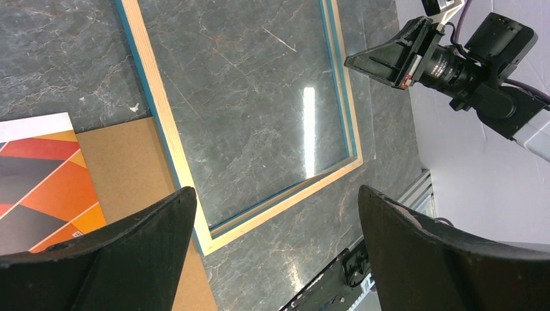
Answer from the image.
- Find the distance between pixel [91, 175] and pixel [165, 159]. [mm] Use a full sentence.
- A straight line from pixel [91, 175] to pixel [165, 159] would be 72 mm long.
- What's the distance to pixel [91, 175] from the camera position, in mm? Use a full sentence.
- The range from the camera to pixel [91, 175] is 270 mm.
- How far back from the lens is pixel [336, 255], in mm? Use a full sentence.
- The range from the camera to pixel [336, 255] is 519 mm.
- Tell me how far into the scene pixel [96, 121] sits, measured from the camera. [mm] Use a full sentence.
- The distance between the camera and pixel [96, 121] comes out to 274 mm.
